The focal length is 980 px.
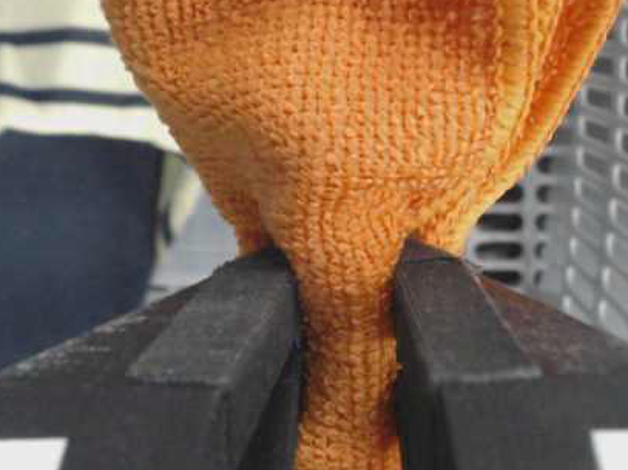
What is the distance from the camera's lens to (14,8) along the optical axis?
0.303m

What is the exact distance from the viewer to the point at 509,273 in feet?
1.511

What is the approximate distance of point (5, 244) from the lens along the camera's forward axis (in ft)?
1.067

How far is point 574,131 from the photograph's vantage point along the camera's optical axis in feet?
1.387

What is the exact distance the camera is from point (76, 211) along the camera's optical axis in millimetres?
324

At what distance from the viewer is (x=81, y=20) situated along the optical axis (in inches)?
11.90

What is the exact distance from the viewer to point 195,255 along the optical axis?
421mm

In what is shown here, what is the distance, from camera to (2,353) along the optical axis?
0.332m

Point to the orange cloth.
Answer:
(354, 77)

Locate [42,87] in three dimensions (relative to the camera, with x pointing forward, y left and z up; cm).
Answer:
(30.5, 8.3, 4.6)
